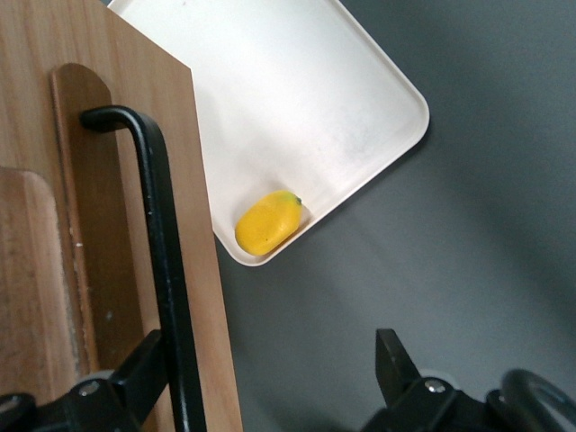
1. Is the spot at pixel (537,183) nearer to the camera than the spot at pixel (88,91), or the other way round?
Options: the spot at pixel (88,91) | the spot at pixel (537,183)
the spot at pixel (88,91)
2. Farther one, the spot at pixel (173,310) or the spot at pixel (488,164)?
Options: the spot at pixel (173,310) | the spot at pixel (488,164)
the spot at pixel (488,164)
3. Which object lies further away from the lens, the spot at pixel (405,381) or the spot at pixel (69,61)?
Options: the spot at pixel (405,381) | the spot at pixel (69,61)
the spot at pixel (69,61)
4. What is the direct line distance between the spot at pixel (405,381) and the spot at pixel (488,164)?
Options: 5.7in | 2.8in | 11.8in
11.8in
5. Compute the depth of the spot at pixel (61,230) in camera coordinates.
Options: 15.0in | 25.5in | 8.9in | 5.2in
5.2in
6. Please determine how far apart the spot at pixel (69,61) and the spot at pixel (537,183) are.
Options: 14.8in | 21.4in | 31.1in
14.8in
